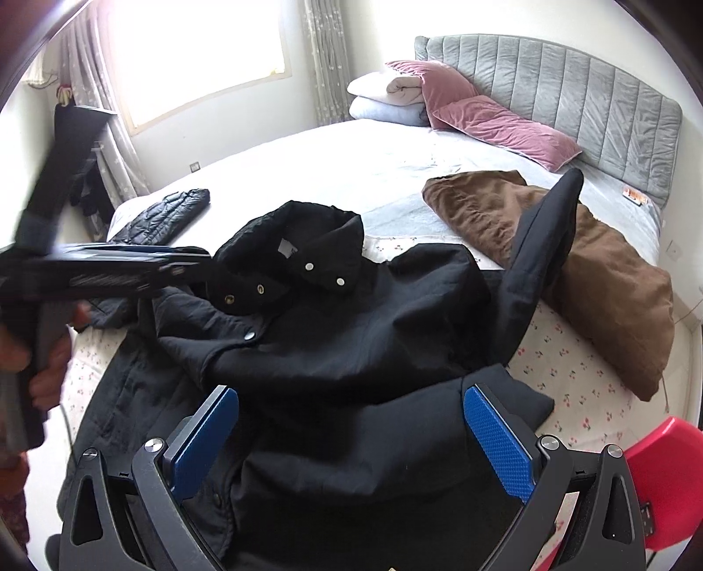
Prompt: depth from camera for the bed @ [373, 149]
Response: It's roughly 91.6 cm from the lens.

Prompt: I need to know which is nearer the camera, the spot at [397, 90] or the spot at [527, 167].
Response: The spot at [527, 167], by the look of it.

Prompt: Is the spot at [154, 223] or the spot at [311, 301] the nearer one?
Response: The spot at [311, 301], I think.

Prompt: So how far away from us is the spot at [252, 119] in this picture?
Response: 185.5 cm from the camera.

Prompt: Which one is deeper in the image, the spot at [201, 376] or the spot at [260, 193]?
Response: The spot at [260, 193] is the farther one.

Prompt: I'm wondering how far the bed @ [373, 149] is from the spot at [201, 376].
Response: Approximately 98.8 cm.

